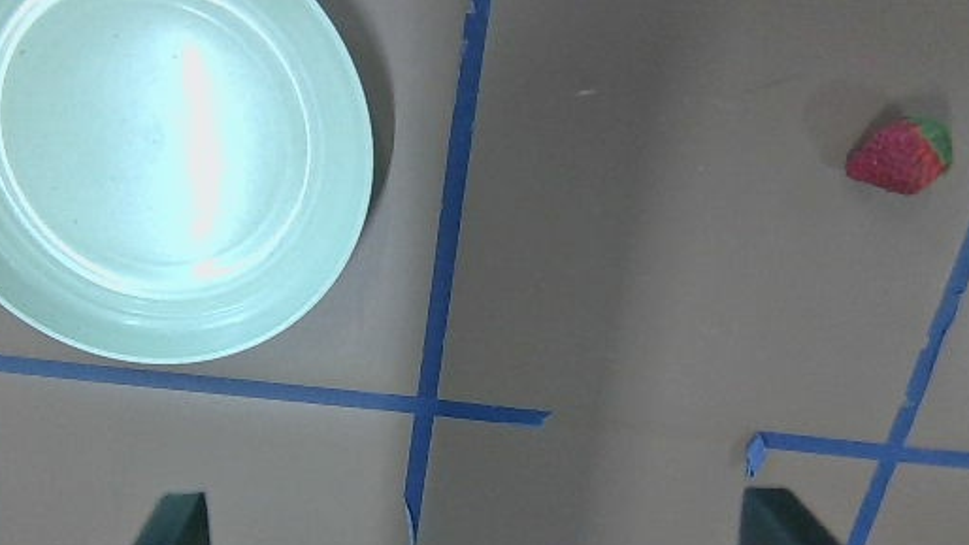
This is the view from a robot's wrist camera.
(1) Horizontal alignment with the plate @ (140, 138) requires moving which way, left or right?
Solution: Left
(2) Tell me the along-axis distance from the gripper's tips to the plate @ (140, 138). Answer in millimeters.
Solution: 238mm
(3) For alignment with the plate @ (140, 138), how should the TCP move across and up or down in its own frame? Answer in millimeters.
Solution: Left by 133mm, up by 59mm
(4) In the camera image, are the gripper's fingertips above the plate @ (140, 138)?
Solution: No
